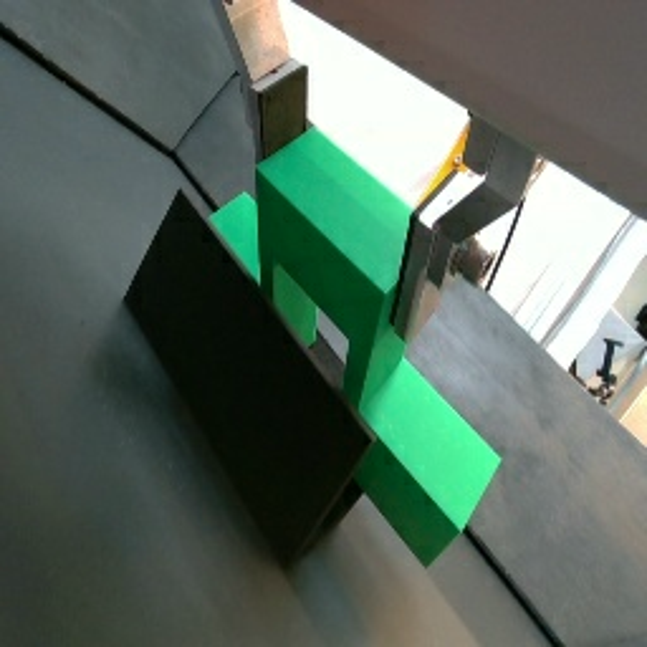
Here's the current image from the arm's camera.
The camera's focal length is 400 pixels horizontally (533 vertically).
Along the camera's viewing axis, the point at (291, 198) is fourteen centimetres out.
The distance from the camera to the point at (241, 175) is fifty centimetres.
From the point at (491, 190) to the point at (241, 175) it is forty-four centimetres.
Comparing the point at (31, 31) with the point at (491, 190), the nearer to the camera is the point at (491, 190).
The point at (334, 170) has a depth from the camera of fifteen centimetres.
The range from the camera to the point at (135, 534) is eleven centimetres.
The estimated depth of the point at (413, 261) from the camera is eleven centimetres.
The point at (334, 170) lies at a distance from the point at (413, 261) of about five centimetres.
